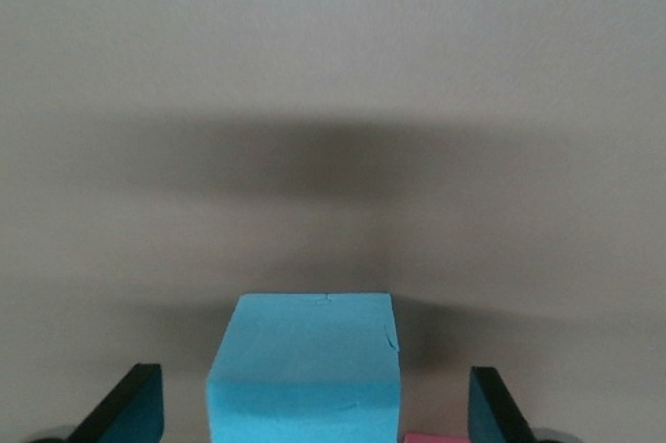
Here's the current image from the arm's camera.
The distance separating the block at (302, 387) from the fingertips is 0.007 metres.
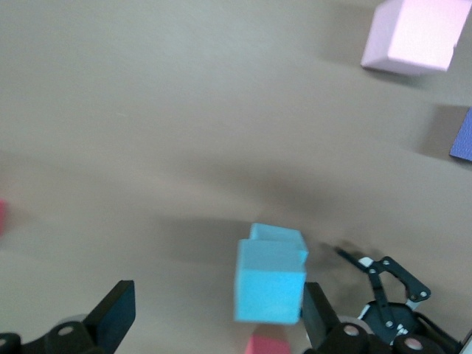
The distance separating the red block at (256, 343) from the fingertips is 0.318 metres.
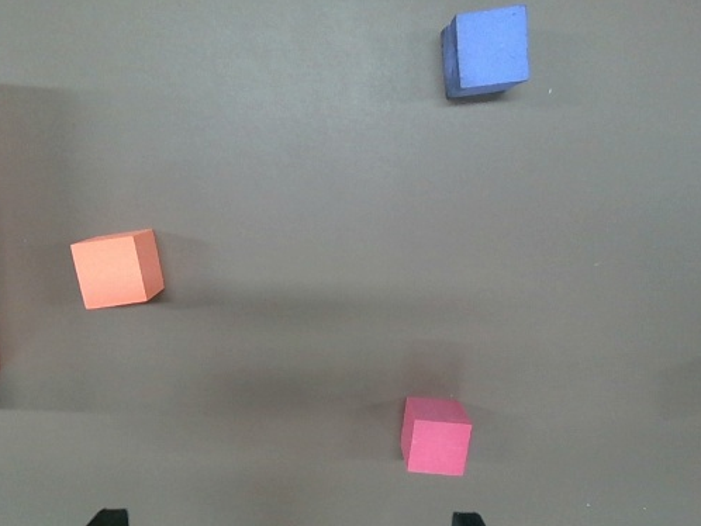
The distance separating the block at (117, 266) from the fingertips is 0.394 metres.
